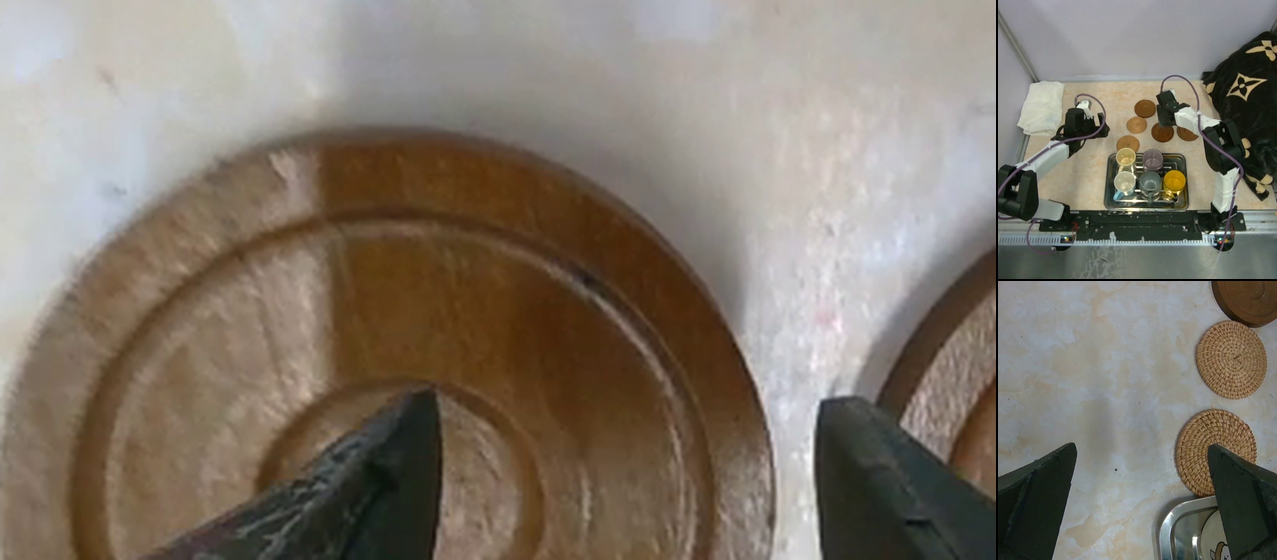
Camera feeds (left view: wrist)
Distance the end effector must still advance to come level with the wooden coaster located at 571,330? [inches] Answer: around 0.7 inches
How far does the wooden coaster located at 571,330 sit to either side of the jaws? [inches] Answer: 0.3 inches left
